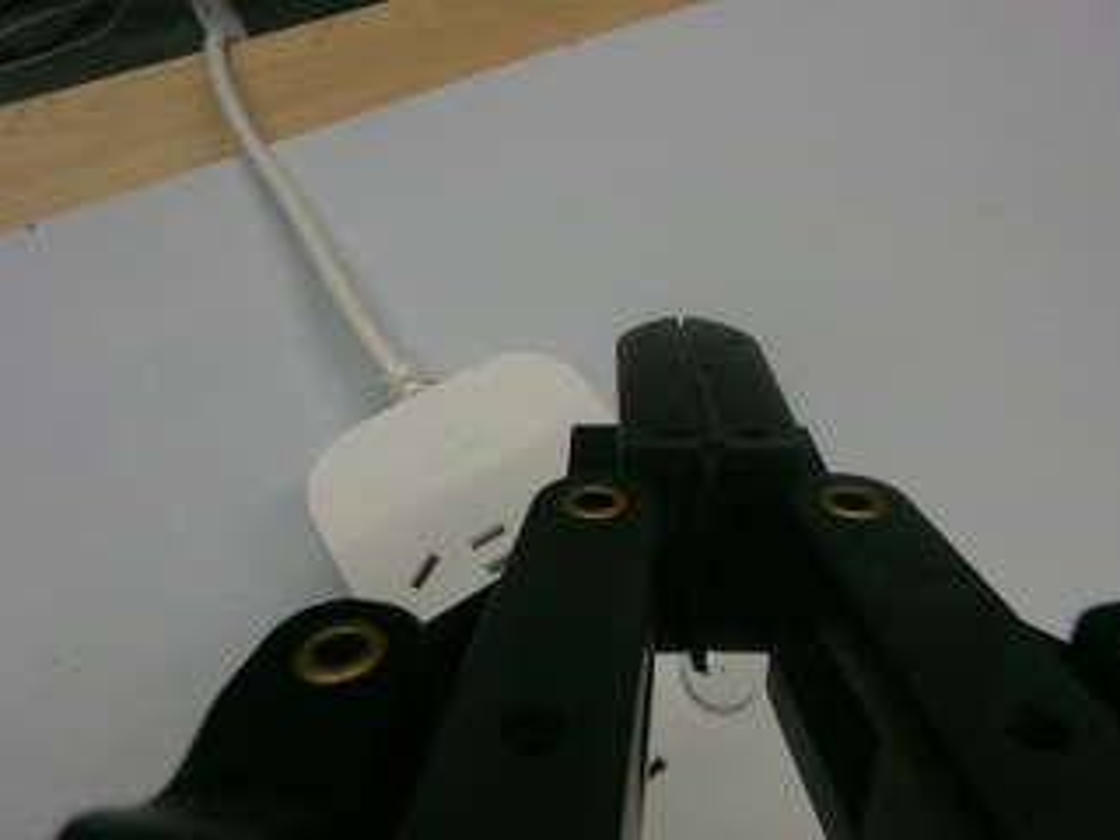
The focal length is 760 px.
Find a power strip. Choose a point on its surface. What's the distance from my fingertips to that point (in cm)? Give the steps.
Where the fingertips would meet: at (660, 387), depth ≈ 10.8 cm
Power strip: at (428, 481), depth ≈ 16.2 cm
Forward = object depth - fingertip depth = 16.2 - 10.8 = 5.4 cm
Right of the fingertips ≈ -4.7 cm
Down from the fingertips ≈ 1.8 cm
Distance = sqrt(forward^2 + right^2 + down^2) = sqrt(5.4^2 + (-4.7)^2 + 1.8^2) = 7.4 cm
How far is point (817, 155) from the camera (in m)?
0.280
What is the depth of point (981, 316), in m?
0.241
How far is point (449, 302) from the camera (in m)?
0.231
